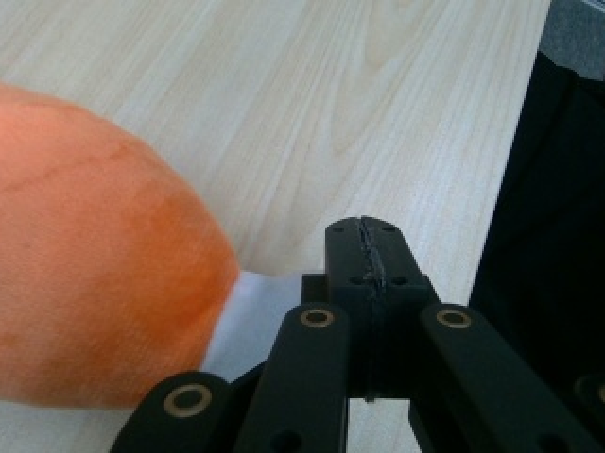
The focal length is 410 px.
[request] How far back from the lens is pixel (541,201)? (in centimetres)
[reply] About 27.2 centimetres.
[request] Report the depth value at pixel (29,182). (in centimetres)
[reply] Depth: 9.7 centimetres.
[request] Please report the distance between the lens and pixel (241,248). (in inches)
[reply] Roughly 5.8 inches from the viewpoint.
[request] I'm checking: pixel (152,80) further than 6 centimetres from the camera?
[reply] Yes
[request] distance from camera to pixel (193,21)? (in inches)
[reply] 6.6 inches.
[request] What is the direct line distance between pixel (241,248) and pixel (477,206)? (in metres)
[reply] That's roughly 0.097 metres.
